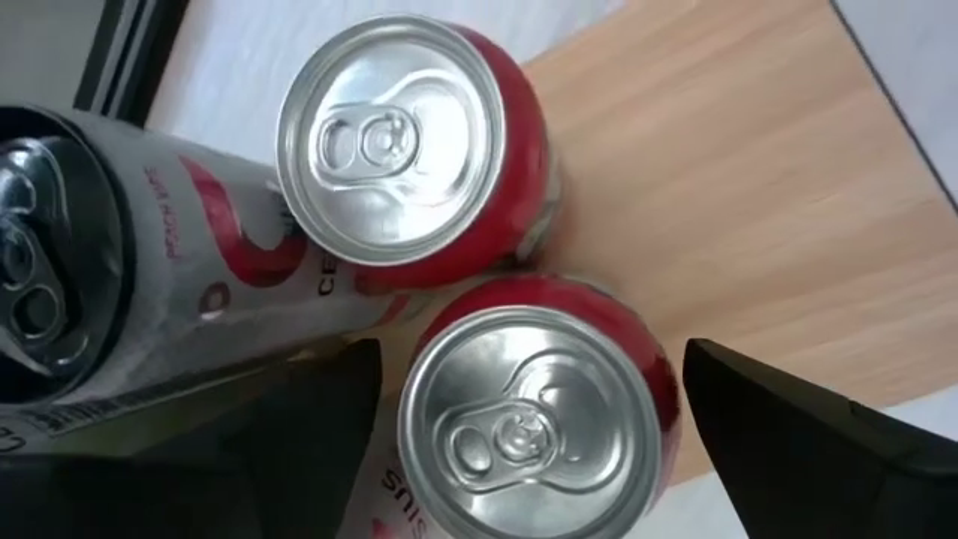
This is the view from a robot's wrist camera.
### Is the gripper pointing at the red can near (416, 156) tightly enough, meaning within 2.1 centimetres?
No

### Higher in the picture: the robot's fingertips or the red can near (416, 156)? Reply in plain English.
In the picture, the red can near (416, 156) appears higher than the robot's fingertips.

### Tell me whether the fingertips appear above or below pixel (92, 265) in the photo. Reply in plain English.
The fingertips appear below pixel (92, 265) in the photo.

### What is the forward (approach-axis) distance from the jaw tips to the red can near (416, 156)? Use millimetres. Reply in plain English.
Measured along the approach axis, the fingertips are short of the red can near (416, 156) by 6 millimetres.

